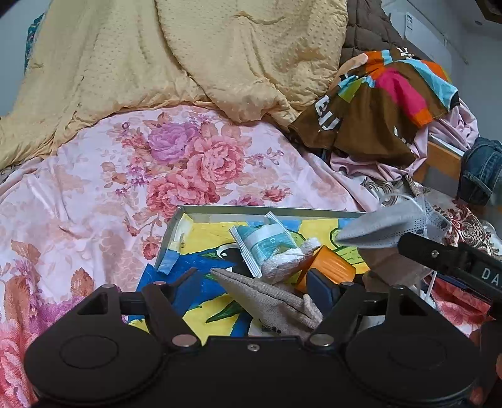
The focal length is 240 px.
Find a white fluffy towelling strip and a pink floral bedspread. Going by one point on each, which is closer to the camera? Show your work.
White fluffy towelling strip: pixel (289, 259), depth ≈ 21.0 cm
Pink floral bedspread: pixel (125, 176), depth ≈ 43.5 cm
Depths: 21.0 < 43.5
Answer: white fluffy towelling strip
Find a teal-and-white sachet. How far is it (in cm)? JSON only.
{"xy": [267, 242], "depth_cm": 29.2}
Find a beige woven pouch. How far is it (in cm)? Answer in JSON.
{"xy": [273, 301], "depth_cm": 19.3}
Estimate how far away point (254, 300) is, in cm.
19.9
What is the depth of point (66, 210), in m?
0.316
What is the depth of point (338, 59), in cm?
57.0
